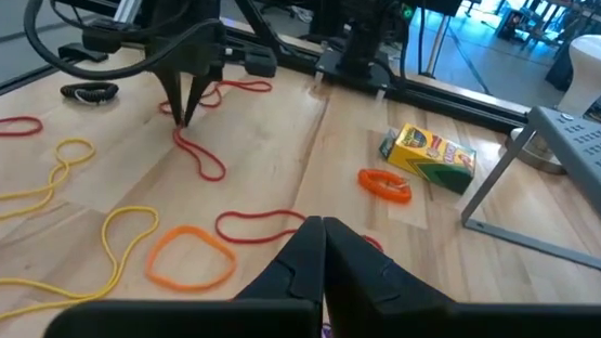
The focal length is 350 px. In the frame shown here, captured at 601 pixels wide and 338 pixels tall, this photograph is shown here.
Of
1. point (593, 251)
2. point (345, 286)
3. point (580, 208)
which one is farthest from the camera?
point (580, 208)

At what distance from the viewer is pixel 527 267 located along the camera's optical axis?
0.343 metres

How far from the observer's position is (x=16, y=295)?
0.693 feet

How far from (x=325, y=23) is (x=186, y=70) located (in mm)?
794

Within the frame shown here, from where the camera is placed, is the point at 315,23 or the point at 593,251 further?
the point at 315,23

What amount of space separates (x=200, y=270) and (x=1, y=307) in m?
0.118

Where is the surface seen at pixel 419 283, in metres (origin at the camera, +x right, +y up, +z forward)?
(0.023, -0.022, 0.067)

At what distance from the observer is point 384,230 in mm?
338

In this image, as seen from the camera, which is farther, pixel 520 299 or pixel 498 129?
pixel 498 129

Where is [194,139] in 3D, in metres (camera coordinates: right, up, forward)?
(-0.117, 0.033, 0.384)

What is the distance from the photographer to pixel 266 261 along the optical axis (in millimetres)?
276

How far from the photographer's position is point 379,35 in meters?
0.558

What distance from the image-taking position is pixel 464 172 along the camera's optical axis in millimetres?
406

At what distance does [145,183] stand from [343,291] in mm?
279

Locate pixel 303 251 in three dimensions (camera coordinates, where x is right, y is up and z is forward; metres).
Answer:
(0.001, -0.019, 0.079)

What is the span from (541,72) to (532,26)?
1.930 ft

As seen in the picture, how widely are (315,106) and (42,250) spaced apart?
1.229ft

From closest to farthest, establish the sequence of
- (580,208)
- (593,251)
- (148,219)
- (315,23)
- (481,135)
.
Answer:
(148,219), (593,251), (580,208), (481,135), (315,23)

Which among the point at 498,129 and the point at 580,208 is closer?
the point at 580,208

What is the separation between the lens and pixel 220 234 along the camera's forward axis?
284 mm

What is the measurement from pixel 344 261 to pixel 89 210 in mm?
266

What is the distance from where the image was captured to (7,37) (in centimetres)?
200.4

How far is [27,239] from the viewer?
242 mm
